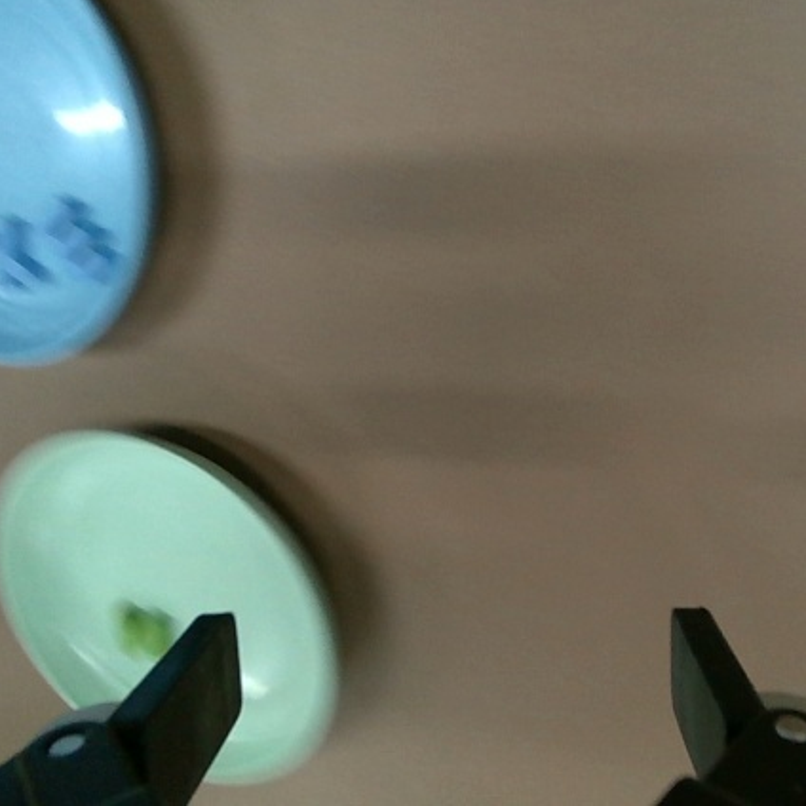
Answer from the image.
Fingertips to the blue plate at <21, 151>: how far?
The blue plate at <21, 151> sits 30.8 cm from the gripper's fingertips.
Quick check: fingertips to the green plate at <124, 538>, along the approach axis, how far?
Moving straight along its axis, the tool tip reaches the level of the green plate at <124, 538> after 21.3 cm.
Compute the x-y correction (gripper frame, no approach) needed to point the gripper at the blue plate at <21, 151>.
To line the gripper up with the blue plate at <21, 151> in its own frame, it should move 20.8 cm to the left and 13.1 cm up.
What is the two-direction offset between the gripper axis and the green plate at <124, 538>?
The in-plane displacement from the gripper axis to the green plate at <124, 538> amounts to 18.6 cm to the left and 6.2 cm down.
